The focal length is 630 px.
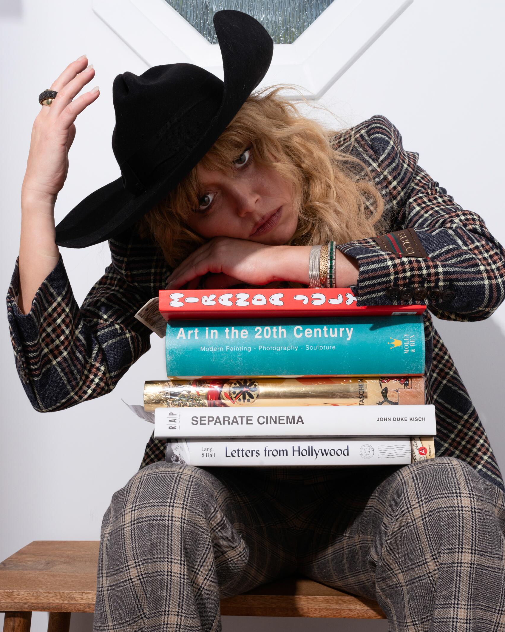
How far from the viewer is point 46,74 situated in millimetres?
1372

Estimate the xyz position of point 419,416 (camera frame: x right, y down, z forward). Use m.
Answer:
(0.19, 0.11, 0.72)

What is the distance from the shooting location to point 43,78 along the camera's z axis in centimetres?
137

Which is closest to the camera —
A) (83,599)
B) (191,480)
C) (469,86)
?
(191,480)

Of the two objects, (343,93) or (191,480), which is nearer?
(191,480)

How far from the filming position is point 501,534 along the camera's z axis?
0.63 metres

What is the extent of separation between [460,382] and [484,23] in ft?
2.66

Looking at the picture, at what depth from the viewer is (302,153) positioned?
925mm

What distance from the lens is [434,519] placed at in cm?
63

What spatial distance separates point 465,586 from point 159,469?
0.33 meters

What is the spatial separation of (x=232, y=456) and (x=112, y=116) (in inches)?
36.0

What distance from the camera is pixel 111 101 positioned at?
53.5 inches

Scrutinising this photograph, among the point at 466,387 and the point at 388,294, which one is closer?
the point at 388,294

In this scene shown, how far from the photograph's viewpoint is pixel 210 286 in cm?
91

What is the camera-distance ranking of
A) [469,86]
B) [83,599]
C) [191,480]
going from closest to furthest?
[191,480], [83,599], [469,86]

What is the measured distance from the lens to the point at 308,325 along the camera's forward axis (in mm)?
735

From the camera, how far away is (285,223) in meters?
0.89

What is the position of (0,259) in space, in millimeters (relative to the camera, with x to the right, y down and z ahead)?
(-559, -126, 1376)

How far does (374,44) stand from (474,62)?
0.69 feet

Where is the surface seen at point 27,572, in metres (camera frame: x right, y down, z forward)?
(-0.36, 0.41, 0.99)

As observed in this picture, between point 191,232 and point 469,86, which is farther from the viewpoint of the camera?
point 469,86

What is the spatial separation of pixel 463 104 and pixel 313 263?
75cm

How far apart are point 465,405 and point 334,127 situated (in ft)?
2.29
